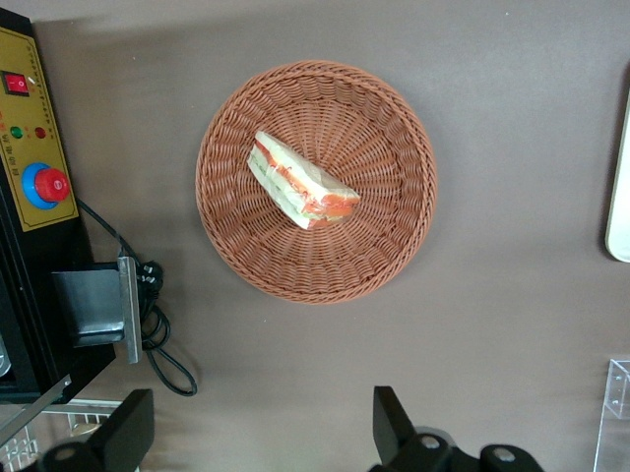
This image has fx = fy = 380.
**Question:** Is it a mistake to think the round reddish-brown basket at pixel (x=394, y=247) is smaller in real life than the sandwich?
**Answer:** Yes

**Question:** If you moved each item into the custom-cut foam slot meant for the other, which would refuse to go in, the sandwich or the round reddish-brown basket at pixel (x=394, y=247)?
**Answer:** The round reddish-brown basket

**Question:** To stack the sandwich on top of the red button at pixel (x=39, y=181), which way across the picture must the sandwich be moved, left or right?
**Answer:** Left

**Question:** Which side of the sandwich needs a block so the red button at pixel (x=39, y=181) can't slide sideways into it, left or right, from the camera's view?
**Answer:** Left

